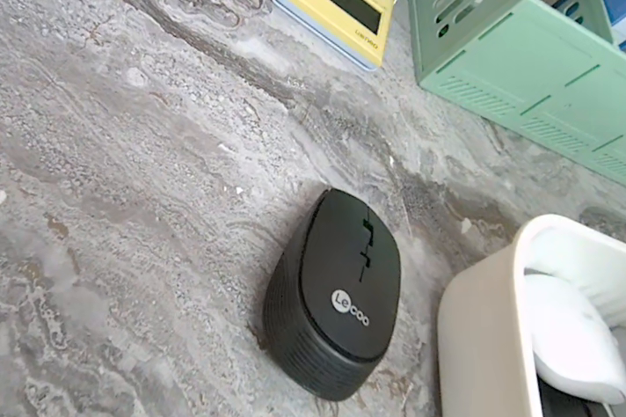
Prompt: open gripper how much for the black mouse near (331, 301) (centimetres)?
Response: Best guess: 5.6cm.

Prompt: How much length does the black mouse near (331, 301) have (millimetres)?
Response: around 85mm

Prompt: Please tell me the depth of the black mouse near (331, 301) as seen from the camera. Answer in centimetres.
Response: 24.5cm.

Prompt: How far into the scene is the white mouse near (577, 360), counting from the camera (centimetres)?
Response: 28.5cm or so.

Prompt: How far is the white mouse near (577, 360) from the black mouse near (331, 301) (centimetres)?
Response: Around 13.4cm.

